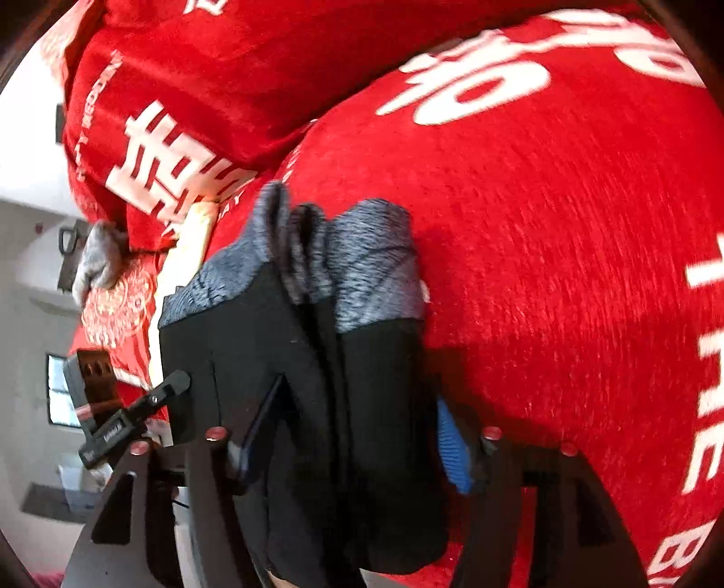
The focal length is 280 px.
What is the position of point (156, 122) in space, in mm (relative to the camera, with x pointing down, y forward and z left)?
(-337, 320, 360)

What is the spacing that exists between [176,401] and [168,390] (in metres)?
0.026

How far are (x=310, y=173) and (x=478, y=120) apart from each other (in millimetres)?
194

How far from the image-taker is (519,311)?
103 millimetres

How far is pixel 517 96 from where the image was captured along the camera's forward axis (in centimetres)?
12.0

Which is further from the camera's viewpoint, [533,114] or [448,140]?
[448,140]

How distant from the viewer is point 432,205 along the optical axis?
14.8 cm

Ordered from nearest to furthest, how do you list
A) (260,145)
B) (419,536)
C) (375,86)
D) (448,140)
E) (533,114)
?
(419,536) < (533,114) < (448,140) < (375,86) < (260,145)

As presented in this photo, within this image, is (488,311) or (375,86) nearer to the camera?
(488,311)

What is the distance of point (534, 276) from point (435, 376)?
6.1cm

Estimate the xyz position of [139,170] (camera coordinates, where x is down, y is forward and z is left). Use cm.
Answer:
(-30.8, 42.3, 48.2)

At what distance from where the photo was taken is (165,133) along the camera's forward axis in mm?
341

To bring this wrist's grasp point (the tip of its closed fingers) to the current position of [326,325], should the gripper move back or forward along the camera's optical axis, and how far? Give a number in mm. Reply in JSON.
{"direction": "back", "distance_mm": 26}

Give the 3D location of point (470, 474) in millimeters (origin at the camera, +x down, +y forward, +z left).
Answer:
(45, 61, -31)

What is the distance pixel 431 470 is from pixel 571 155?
16.1 centimetres

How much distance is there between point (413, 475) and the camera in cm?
8.6

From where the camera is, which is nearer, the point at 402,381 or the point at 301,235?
the point at 402,381

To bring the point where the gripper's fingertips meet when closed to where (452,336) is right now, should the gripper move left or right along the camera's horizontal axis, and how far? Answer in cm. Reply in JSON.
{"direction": "right", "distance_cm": 4.3}

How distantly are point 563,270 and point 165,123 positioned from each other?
57.6 centimetres

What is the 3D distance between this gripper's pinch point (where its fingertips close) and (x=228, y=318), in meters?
0.087

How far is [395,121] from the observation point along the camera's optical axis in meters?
0.201

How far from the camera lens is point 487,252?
0.119m

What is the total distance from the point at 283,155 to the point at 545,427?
1.539 ft

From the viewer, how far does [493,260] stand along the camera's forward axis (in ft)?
0.379

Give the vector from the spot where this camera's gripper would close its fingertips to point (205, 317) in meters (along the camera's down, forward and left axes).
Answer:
(-0.030, 0.045, 0.105)

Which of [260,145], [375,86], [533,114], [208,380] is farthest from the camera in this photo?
[260,145]

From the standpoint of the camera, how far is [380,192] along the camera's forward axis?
0.184 m
